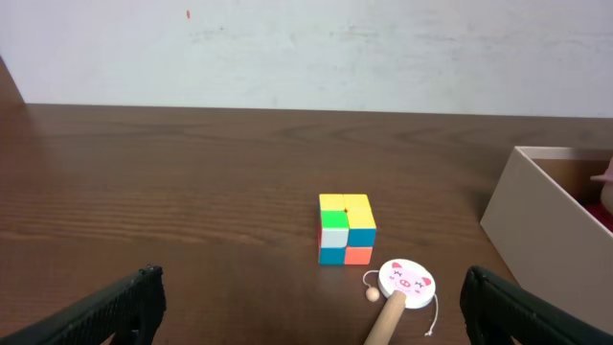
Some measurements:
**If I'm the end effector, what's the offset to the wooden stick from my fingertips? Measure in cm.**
right: 6.1, down: 14.2, forward: 9.7

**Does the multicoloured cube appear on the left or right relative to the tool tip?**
right

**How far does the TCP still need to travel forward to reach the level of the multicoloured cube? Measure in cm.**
15.8

